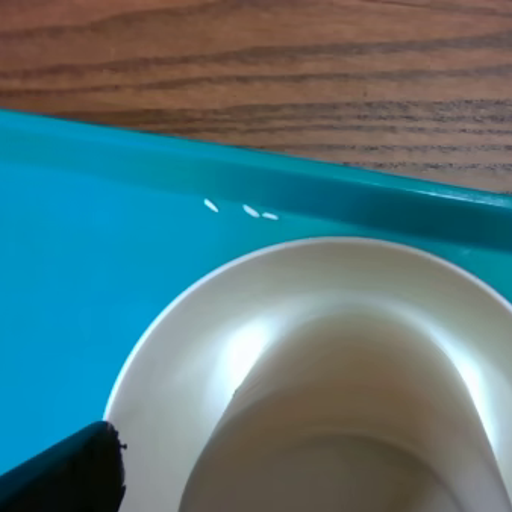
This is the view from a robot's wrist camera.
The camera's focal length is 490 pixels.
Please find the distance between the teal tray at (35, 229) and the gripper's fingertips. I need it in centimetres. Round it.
About 14 centimetres.
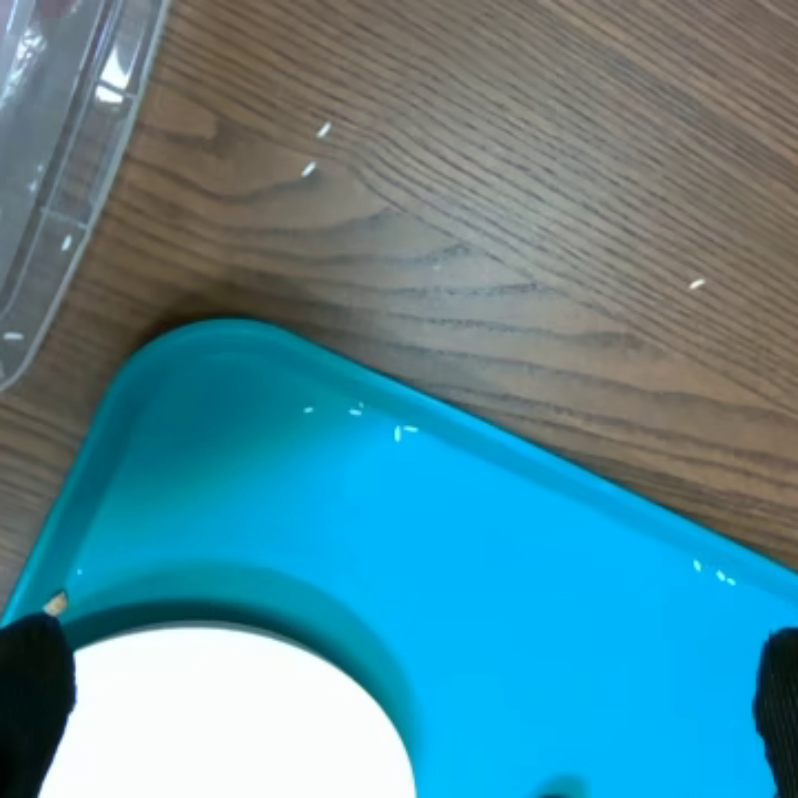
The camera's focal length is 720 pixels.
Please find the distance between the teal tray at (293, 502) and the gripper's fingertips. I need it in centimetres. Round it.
About 20 centimetres.
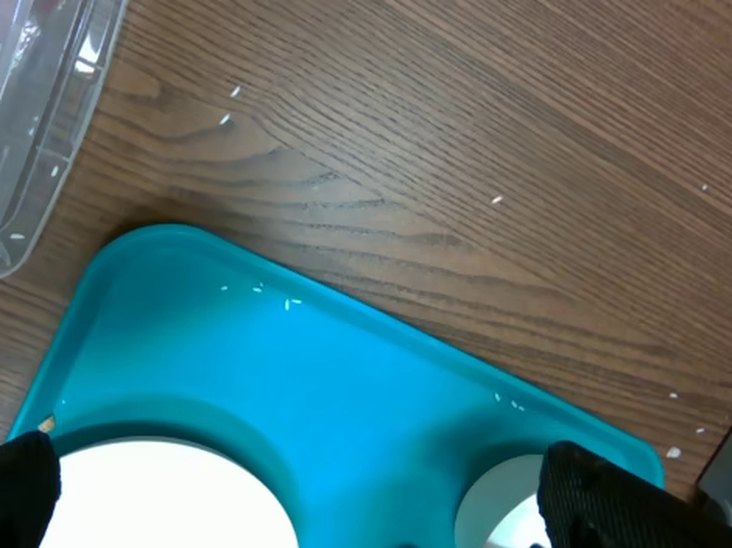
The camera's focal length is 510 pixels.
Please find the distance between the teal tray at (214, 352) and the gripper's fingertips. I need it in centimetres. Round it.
About 20 centimetres.
